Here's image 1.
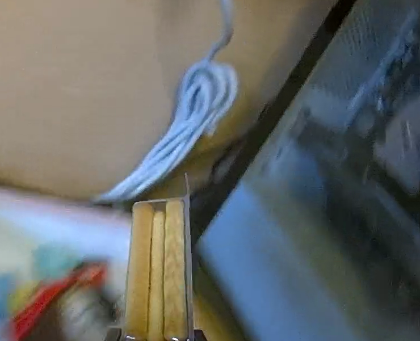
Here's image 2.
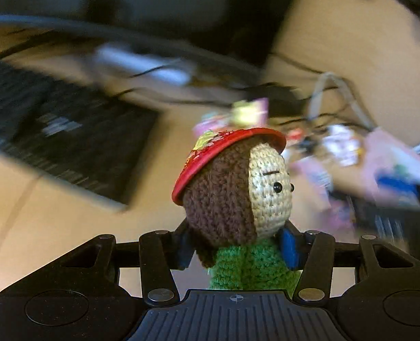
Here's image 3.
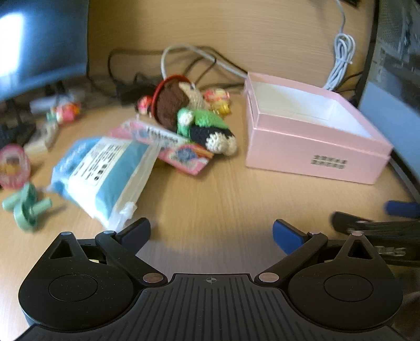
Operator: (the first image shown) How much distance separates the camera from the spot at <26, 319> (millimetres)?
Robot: 222 mm or so.
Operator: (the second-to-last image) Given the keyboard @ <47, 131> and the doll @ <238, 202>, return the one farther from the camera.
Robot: The keyboard is further.
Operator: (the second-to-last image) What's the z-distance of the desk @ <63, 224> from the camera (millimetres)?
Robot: Looks like 213 mm.
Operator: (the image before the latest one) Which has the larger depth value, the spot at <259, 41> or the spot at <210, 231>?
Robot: It would be the spot at <259, 41>.
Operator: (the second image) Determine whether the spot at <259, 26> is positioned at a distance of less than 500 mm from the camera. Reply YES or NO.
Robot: YES
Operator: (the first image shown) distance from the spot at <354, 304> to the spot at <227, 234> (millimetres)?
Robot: Somewhere around 136 mm.
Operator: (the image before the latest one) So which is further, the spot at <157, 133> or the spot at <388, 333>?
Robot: The spot at <157, 133> is more distant.
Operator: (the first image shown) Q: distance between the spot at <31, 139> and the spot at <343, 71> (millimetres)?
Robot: Around 266 mm.
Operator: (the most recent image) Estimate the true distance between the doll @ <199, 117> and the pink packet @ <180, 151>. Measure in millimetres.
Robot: I get 41 mm.
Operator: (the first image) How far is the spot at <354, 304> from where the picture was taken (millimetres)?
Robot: Maybe 283 mm.
